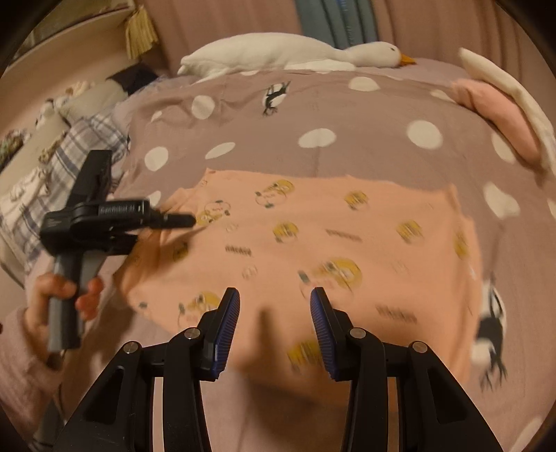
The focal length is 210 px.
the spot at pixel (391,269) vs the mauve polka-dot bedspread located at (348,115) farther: the mauve polka-dot bedspread located at (348,115)
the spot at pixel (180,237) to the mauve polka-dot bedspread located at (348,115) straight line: 350 mm
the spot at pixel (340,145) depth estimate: 311 mm
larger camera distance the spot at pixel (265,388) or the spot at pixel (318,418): the spot at pixel (265,388)
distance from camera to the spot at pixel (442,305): 122 mm
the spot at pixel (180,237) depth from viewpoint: 238 mm
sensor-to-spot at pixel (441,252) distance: 147 mm
